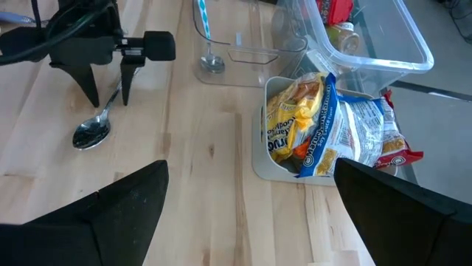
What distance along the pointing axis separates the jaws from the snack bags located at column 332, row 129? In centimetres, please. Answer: Approximately 17.8 centimetres.
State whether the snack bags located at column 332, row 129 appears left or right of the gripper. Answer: Easy: right.
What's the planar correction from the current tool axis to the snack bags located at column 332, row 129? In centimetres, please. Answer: Shift 10.9 centimetres right and 4.4 centimetres down.
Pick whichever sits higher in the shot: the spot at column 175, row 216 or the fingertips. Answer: In the shot, the fingertips appear higher than the spot at column 175, row 216.
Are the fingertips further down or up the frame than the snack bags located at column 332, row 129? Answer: The fingertips are further down in the frame.
